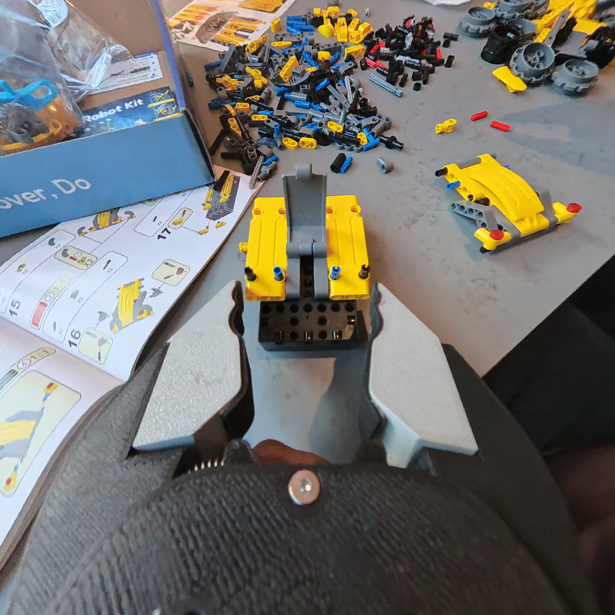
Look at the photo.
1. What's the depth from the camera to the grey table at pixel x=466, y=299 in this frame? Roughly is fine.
0.18 m, roughly.
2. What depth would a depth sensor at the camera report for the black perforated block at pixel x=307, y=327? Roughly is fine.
About 0.15 m from the camera.
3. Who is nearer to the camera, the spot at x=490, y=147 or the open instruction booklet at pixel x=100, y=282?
It looks like the open instruction booklet at pixel x=100, y=282 is nearer.
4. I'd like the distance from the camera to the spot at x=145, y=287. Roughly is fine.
Estimated at 0.18 m.
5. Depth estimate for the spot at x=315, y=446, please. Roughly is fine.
Its depth is about 0.15 m.
